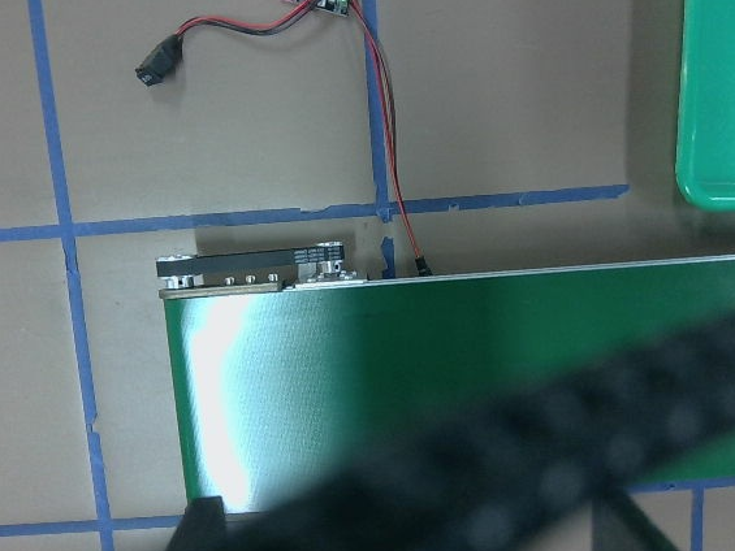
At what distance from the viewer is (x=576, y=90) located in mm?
449

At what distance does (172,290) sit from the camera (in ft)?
1.277

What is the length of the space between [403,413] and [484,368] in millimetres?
62

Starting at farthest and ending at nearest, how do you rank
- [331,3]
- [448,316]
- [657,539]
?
[331,3], [448,316], [657,539]

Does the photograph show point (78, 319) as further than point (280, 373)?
Yes

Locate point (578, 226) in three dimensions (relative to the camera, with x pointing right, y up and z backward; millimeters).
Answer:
(159, 37, -460)

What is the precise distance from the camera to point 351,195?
0.453m

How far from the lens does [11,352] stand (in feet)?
1.510

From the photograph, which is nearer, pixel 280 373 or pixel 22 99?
pixel 280 373

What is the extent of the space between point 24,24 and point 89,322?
0.730ft

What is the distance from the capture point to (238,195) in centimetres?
45.1

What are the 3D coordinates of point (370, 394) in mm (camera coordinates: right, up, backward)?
(2, -79, -400)

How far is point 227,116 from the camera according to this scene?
445 millimetres

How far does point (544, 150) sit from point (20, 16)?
393 mm

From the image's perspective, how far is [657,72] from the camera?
44.9cm

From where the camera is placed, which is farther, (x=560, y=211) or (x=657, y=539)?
(x=560, y=211)

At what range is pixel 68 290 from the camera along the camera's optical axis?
17.95 inches

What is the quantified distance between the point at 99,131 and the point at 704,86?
44.5 centimetres

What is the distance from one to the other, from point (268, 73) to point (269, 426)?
25.2cm

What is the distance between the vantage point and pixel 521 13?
442 mm

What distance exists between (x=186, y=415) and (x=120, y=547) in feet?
0.567

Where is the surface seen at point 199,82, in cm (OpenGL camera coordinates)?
(-12.2, 14.1, -44.1)

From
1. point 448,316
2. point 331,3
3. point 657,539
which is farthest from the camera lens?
point 331,3
